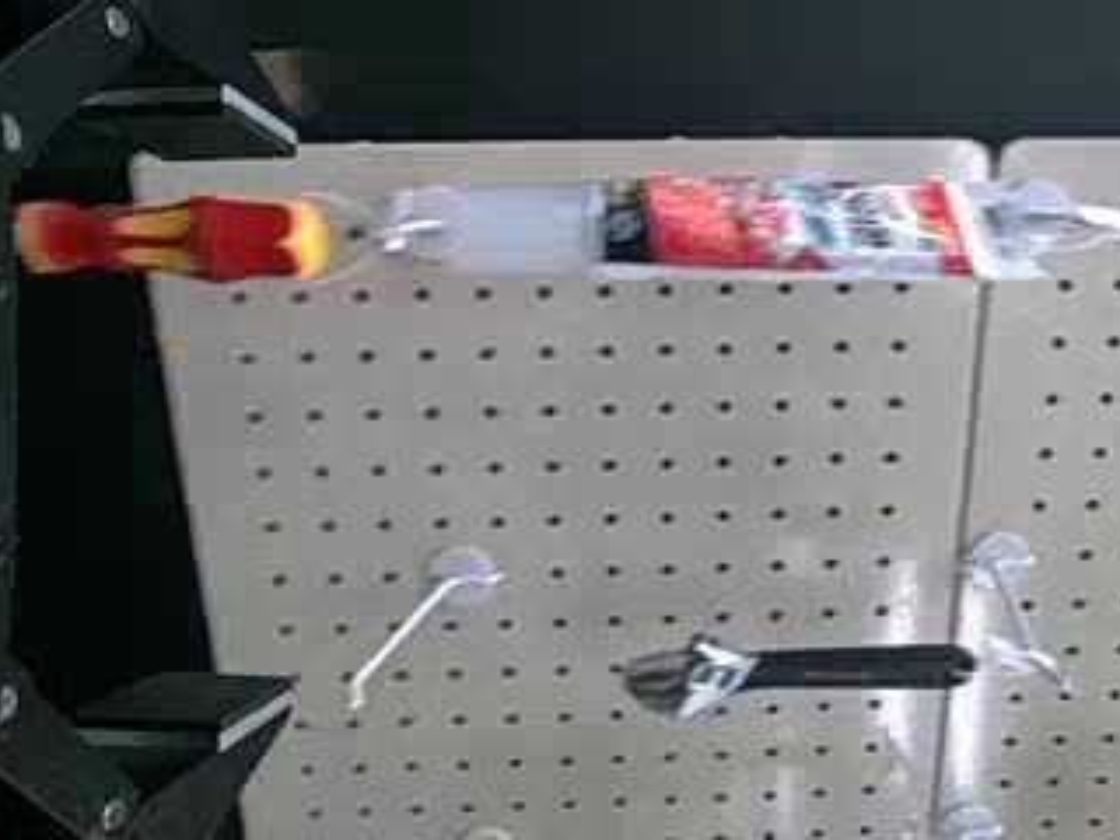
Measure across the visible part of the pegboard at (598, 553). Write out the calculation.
Physical span ≈ 39.5 cm
Edge pixels: (201, 553), (953, 553)
Apparent span = 953 - 201 = 752 px
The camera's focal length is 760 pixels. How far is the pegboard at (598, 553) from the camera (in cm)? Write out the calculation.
Distance from the camera = focal length × physical span / apparent span = 760 × 39.5 / 752 = 39.9 cm
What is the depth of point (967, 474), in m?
0.40
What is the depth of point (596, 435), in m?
0.38
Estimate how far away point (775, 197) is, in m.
0.27
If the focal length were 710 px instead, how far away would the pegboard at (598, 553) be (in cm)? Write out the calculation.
Distance from the camera = focal length × physical span / apparent span = 710 × 39.5 / 752 = 37.3 cm
